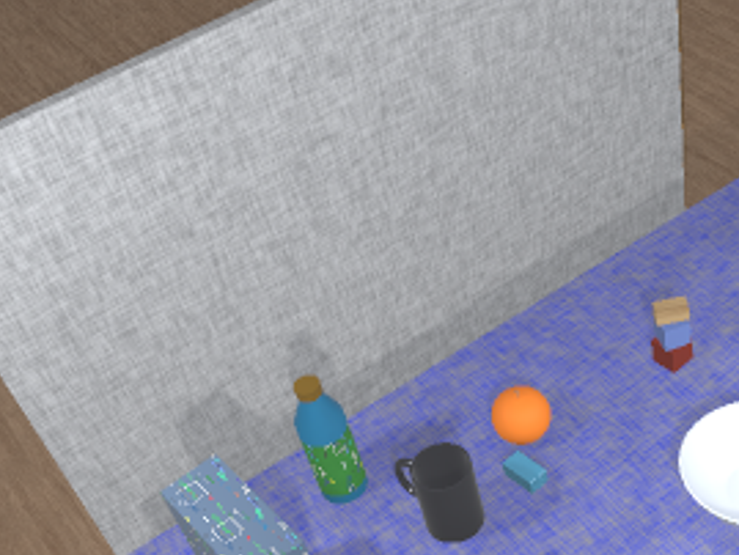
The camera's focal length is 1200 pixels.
What is the distance between the camera and the bottle at (328, 443)? Answer in centimetres.
The camera is 135 cm from the bottle at (328, 443).
distance from camera to the point at (320, 460)? Answer in centimetres.
Close to 137 cm.
What's the range from the camera to the point at (515, 440)? Answer in centimetres.
I'd estimate 140 cm.
